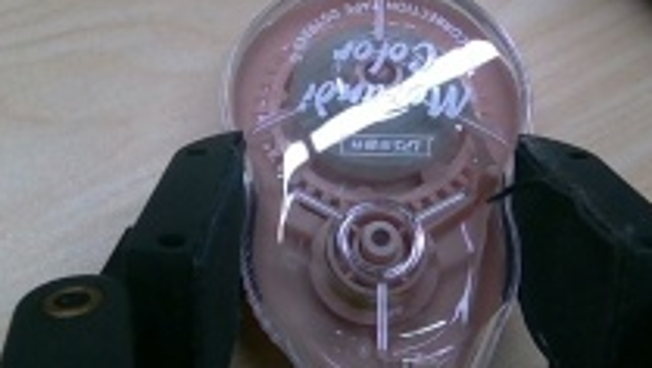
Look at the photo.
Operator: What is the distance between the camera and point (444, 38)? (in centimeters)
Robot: approximately 11.0cm
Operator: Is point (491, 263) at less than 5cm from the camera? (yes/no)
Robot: no
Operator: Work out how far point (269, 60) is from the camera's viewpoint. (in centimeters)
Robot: approximately 10.8cm
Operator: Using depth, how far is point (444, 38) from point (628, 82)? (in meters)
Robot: approximately 0.054m
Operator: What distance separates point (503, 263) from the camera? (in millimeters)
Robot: approximately 96mm
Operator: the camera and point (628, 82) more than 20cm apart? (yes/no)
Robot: no
